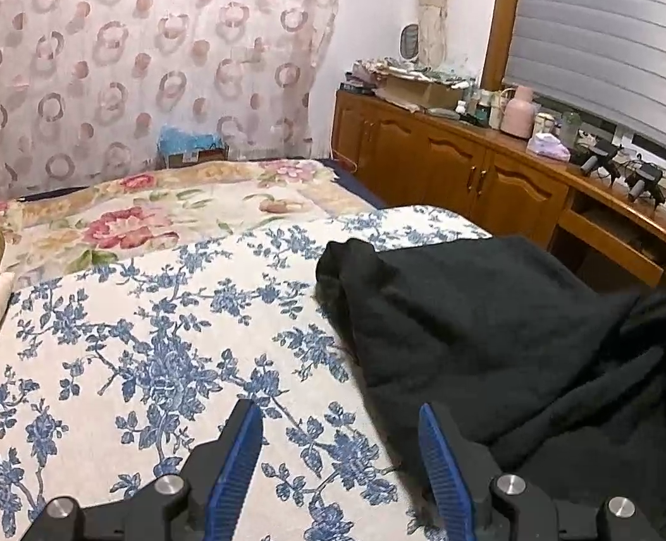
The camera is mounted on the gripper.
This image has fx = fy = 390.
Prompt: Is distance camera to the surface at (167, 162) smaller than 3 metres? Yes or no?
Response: yes

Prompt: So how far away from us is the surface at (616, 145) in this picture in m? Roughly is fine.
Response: 1.3 metres

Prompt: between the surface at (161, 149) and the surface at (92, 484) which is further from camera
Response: the surface at (161, 149)

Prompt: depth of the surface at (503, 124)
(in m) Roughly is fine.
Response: 1.6 metres

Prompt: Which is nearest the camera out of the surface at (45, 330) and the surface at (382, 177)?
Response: the surface at (45, 330)

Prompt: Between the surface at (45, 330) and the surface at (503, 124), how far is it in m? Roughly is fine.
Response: 1.8 metres

